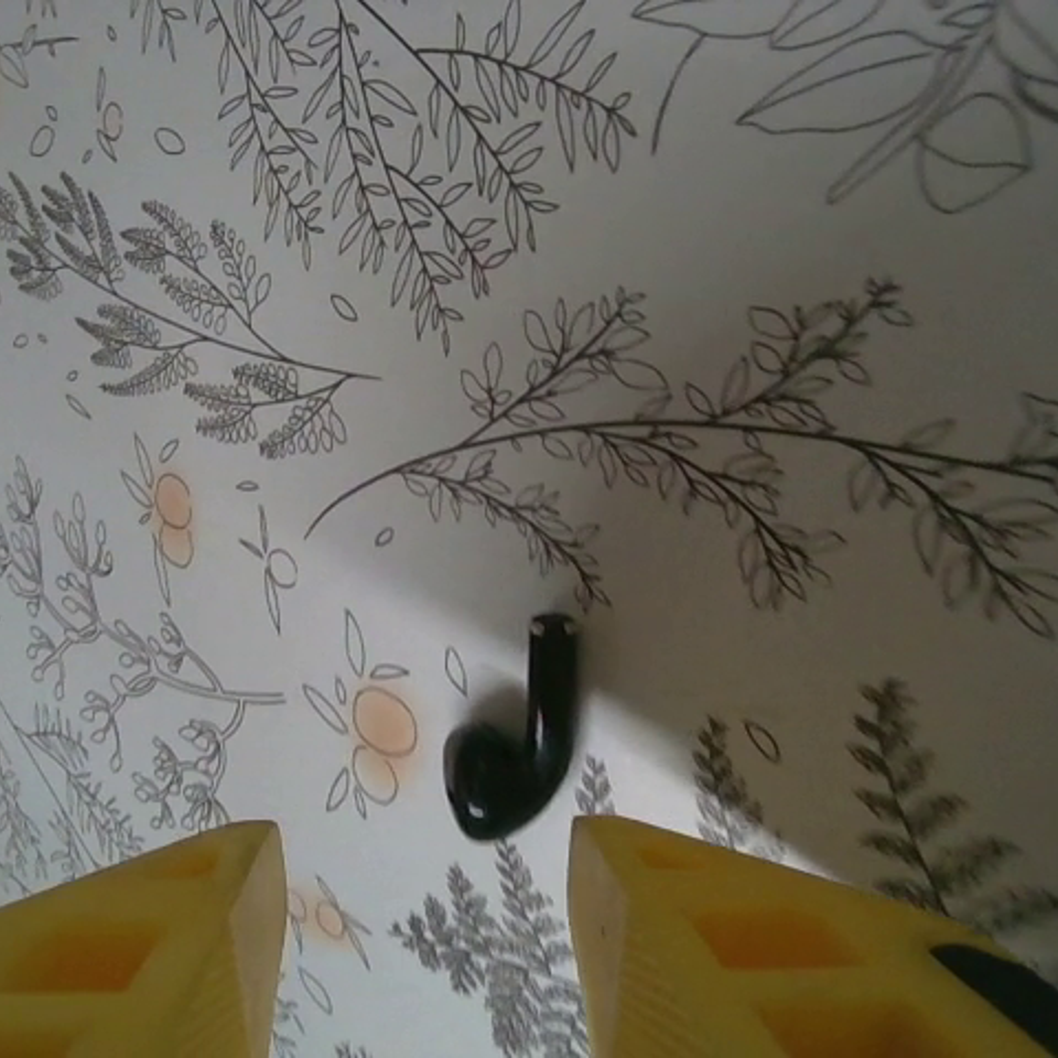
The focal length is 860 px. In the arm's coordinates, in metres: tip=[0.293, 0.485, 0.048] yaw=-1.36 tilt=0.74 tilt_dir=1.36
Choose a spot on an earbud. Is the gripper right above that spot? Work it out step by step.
Earbud: at (501, 781)
Spot straight below the gripper: (536, 783)
Error right in the image ~ -0.004 m
Error up in the image ~ -0.001 m
Image right, in the arm's axes = (cos(yaw), sin(yaw)) = (cos(-1.36), sin(-1.36)) = (0.209, -0.978)
Image up, in the arm's axes = (-sin(yaw), cos(yaw)) = (0.978, 0.209)
Move = error right * image right + error up * image up = -0.004 * (0.209, -0.978) + (-0.001) * (0.978, 0.209) = (-0.002, 0.004) m
Target = tip + move = (0.293, 0.485) + (-0.002, 0.004) = (0.291, 0.489) m
Distance to move = sqrt((-0.002)**2 + 0.004**2) = 0.004 m
Lined up (within 0.02 m)? 0.004 < 0.02, so yes
